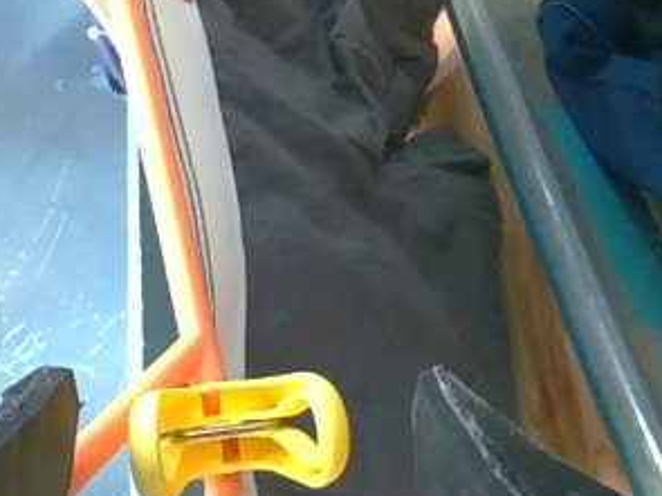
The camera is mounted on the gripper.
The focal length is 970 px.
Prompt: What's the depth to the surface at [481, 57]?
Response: 31.4 cm

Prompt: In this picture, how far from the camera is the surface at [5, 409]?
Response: 12.0 cm

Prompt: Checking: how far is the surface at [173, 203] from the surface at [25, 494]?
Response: 8.1 cm

